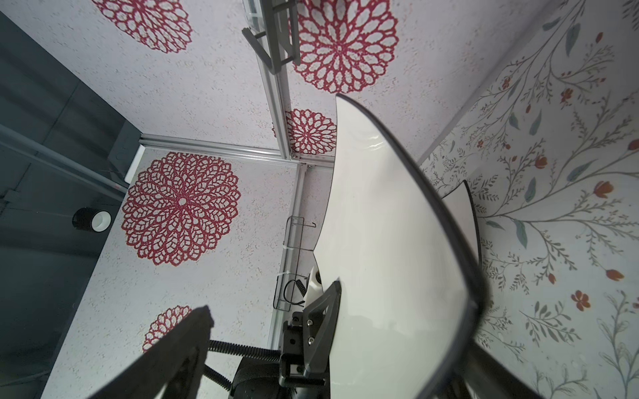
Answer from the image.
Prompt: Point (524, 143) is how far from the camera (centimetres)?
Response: 31.1

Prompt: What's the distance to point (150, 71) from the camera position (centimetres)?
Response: 52.8

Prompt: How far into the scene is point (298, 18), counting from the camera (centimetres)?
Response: 38.7

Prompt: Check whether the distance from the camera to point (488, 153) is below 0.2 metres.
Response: no

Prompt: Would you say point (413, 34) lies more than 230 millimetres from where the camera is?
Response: yes

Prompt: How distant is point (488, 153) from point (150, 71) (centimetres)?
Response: 73.1

